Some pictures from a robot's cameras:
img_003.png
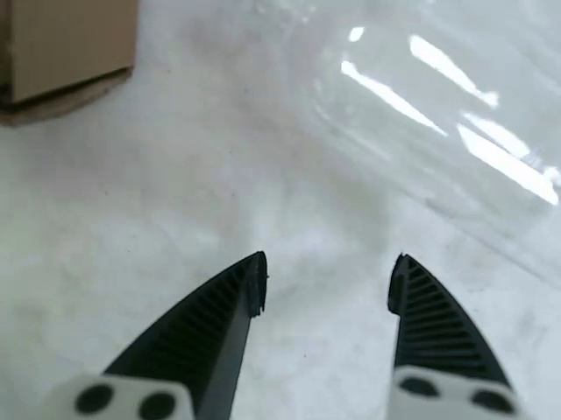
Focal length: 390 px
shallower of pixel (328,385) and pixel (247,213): Pixel (247,213).
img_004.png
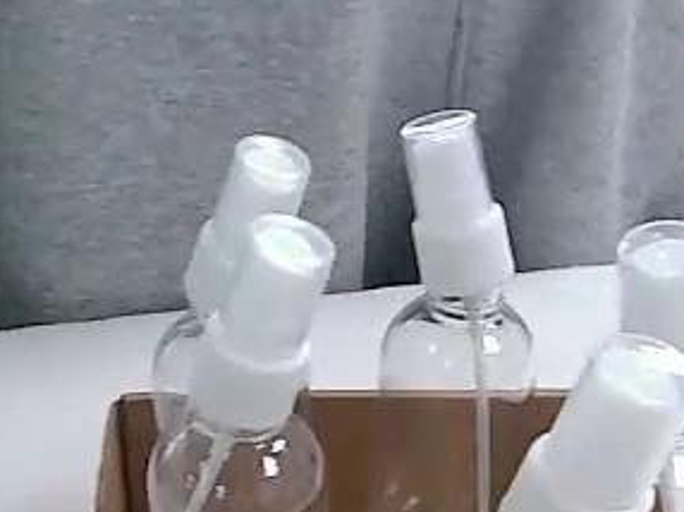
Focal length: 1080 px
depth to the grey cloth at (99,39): 46 cm.
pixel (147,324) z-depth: 52 cm.
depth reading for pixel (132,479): 39 cm.
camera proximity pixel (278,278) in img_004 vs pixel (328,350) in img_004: Pixel (278,278) in img_004.
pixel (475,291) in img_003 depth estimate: 14 cm.
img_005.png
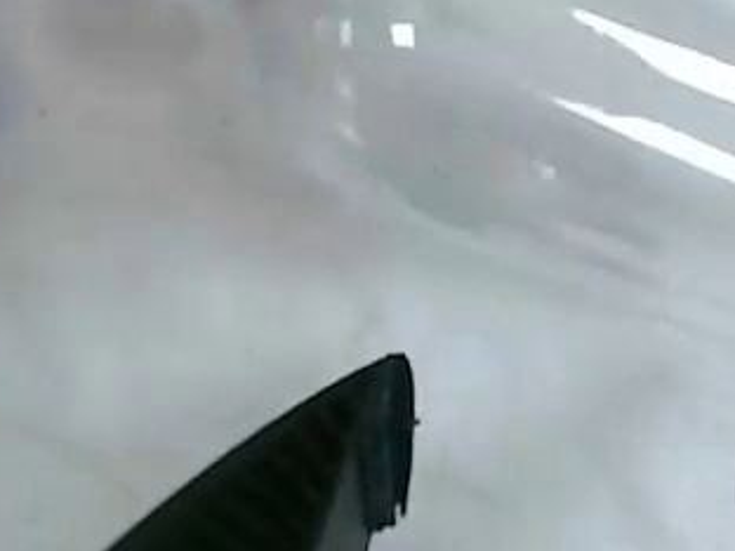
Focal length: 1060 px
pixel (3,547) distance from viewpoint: 17 cm.
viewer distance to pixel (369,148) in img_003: 12 cm.
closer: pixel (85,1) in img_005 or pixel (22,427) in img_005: Pixel (85,1) in img_005.
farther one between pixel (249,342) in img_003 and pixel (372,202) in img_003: Pixel (249,342) in img_003.
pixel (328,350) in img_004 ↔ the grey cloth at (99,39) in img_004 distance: 18 cm.
